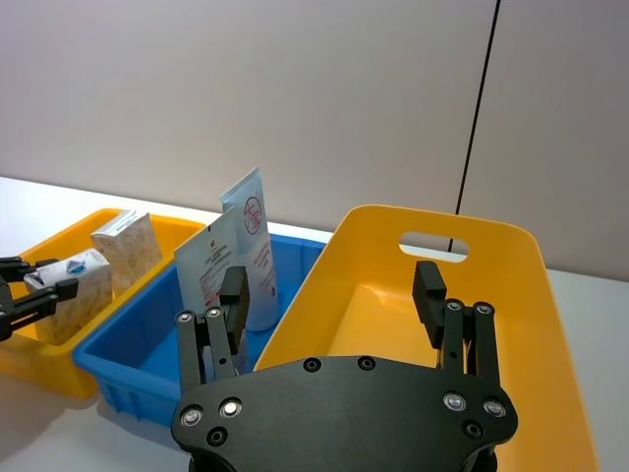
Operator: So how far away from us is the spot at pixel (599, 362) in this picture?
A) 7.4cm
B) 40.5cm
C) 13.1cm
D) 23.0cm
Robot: B
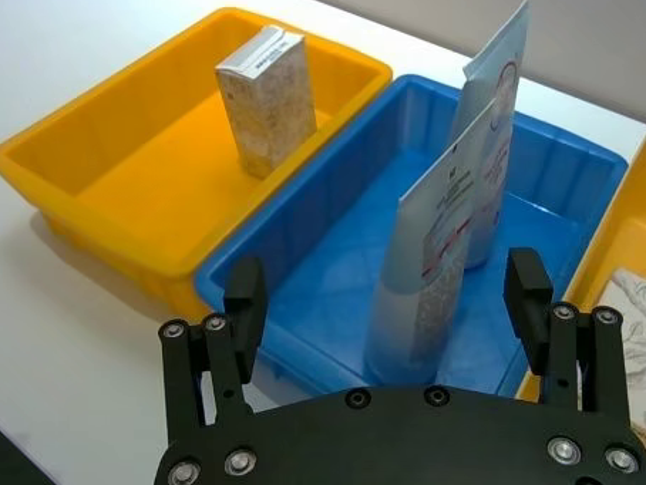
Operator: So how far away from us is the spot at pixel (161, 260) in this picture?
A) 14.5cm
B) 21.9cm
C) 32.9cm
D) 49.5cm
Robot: C
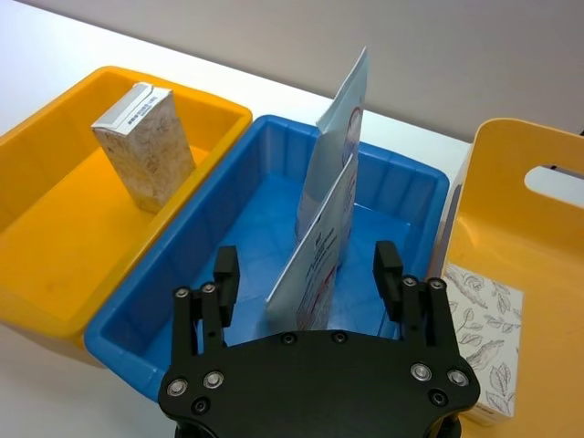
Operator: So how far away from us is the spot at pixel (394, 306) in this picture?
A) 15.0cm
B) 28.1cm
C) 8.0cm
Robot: A
